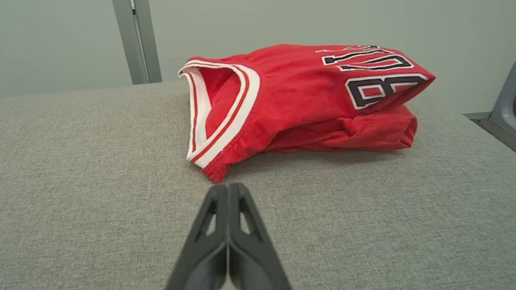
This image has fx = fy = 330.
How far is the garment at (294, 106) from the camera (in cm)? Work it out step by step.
True span ~ 19.8 cm
Edges: (190, 122), (426, 86)
Span in pixels = sqrt((426 - 190)**2 + (122 - 86)**2) = 239 px
Depth = focal length * true span / span in pixels = 330 * 19.8 / 239 = 27.3 cm
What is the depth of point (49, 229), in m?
0.235
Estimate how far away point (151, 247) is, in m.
0.220
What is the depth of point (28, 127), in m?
0.360
